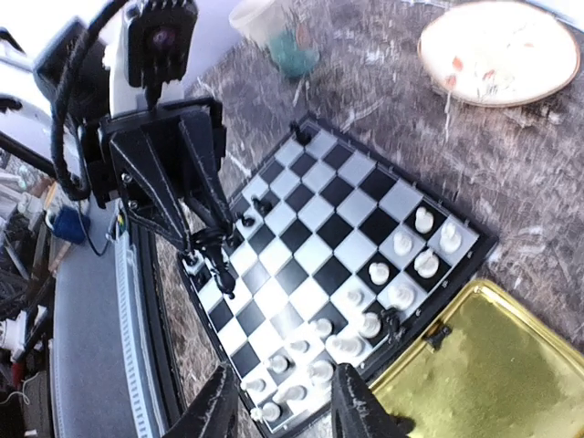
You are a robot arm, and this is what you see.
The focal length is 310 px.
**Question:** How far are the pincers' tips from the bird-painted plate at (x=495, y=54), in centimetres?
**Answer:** 39.7 cm

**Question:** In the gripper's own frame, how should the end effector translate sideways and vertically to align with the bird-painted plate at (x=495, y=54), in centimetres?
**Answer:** Right 25.0 cm, up 14.5 cm

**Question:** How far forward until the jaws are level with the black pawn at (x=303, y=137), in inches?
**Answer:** 12.7 in

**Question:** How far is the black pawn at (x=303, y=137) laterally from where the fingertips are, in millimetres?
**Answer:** Right 23 mm

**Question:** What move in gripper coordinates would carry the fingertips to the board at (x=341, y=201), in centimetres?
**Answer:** Right 5.8 cm, down 3.1 cm, forward 22.9 cm

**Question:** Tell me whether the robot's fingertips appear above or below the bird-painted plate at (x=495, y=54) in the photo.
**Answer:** Below

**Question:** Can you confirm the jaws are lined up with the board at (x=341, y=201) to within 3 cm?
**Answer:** No

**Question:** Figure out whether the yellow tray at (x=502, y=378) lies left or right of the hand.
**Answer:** Right

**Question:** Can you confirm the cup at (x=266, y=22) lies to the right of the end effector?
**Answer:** No

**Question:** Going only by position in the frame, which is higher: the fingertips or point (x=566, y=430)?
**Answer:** The fingertips

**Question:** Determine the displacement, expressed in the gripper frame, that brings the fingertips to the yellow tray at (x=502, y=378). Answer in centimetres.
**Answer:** Right 16.9 cm, down 10.1 cm, forward 4.8 cm

